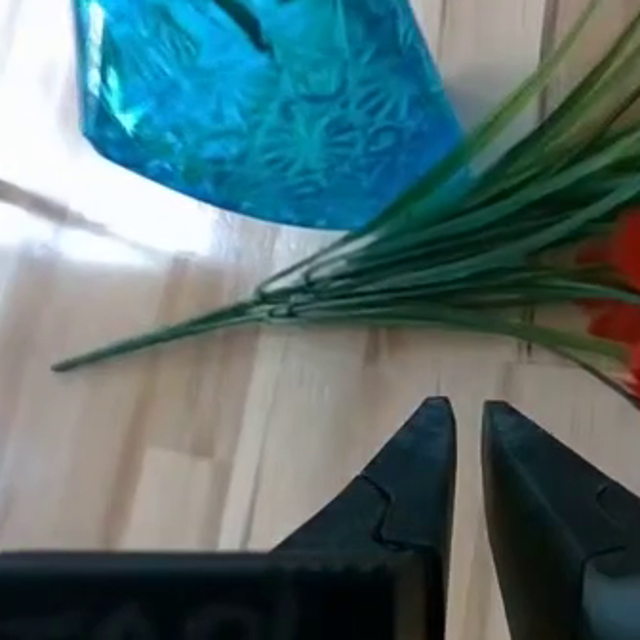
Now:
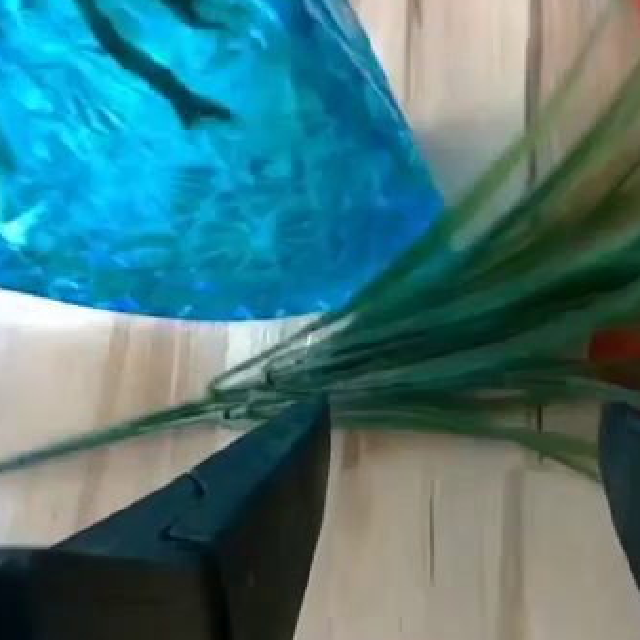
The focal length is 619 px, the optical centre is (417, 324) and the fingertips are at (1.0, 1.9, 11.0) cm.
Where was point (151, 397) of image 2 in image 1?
[207, 297]
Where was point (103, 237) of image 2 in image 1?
[193, 128]
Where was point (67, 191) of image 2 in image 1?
[159, 102]
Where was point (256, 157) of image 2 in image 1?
[311, 74]
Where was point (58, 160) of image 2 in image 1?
[154, 76]
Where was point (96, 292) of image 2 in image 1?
[182, 178]
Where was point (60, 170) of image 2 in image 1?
[155, 84]
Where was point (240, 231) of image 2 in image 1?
[296, 134]
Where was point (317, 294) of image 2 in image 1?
[352, 205]
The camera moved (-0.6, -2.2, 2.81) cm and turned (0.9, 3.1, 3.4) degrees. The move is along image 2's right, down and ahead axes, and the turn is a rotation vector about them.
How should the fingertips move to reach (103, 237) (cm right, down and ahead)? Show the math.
Match in image 1: (193, 128)
Lens distortion: small
With the camera's turn undone = (193, 128) rotated by (-0.9, -3.1, -3.4) degrees = (144, 149)
Disparity in y = 149 − 237 = -88 px
Pixels from centre = 149 − 324 = -175 px
Depth = (focal length × move down − pixels from centre × move ahead) ÷ disparity = (619 × (-2.2) − (-175) × 2.81) ÷ (-88) = (-1361.8 − (-491.75)) ÷ (-88) = -870.05 ÷ (-88) = 9.9 cm
Right of the camera = (x − centre x) × depth ÷ focal length = (103 − 417) × 9.9 ÷ 619 = -5.0 cm
Down from the camera = (y − centre y) × depth ÷ focal length = (237 − 324) × 9.9 ÷ 619 = -1.4 cm
From the fingertips = (right, down, depth) − fingertips = (-5.0, -1.4, 9.9) − (1.0, 1.9, 11.0) = (-6.0, -3.3, -1.1) cm
Is that point where the fingertips would close? no
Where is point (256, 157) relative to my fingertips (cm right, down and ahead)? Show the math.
Match in image 1: (311, 74)
Lens distortion: small
With the camera's turn undone = (311, 74) rotated by (-0.9, -3.1, -3.4) degrees = (262, 90)
Disparity in y = 90 − 157 = -67 px
Pixels from centre = 90 − 324 = -234 px
Depth = (focal length × move down − pixels from centre × move ahead) ÷ disparity = (619 × (-2.2) − (-234) × 2.81) ÷ (-67) = (-1361.8 − (-657.54)) ÷ (-67) = -704.26 ÷ (-67) = 10.5 cm
Right of the camera = (x − centre x) × depth ÷ focal length = (256 − 417) × 10.5 ÷ 619 = -2.7 cm
Down from the camera = (y − centre y) × depth ÷ focal length = (157 − 324) × 10.5 ÷ 619 = -2.8 cm
From the fingertips = (right, down, depth) − fingertips = (-2.7, -2.8, 10.5) − (1.0, 1.9, 11.0) = (-3.7, -4.7, -0.5) cm
Is that point where the fingertips would close? no
